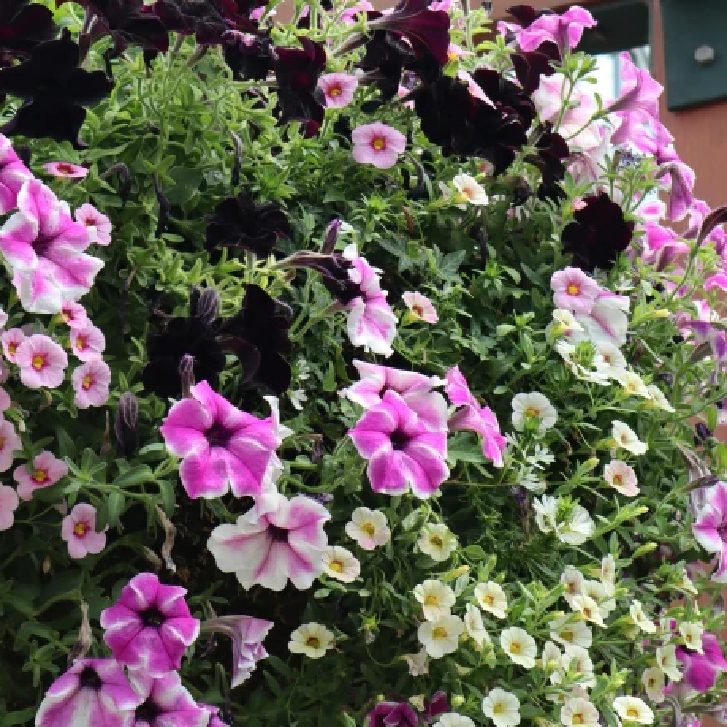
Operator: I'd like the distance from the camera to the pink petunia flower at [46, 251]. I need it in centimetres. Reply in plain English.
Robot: Relative to the camera, the pink petunia flower at [46, 251] sits at a depth of 111.6 cm.
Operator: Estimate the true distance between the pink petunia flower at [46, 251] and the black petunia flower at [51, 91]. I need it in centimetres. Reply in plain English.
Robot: The pink petunia flower at [46, 251] and the black petunia flower at [51, 91] sit about 8.3 cm from each other.
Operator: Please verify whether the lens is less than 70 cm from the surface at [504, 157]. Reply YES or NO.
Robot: NO
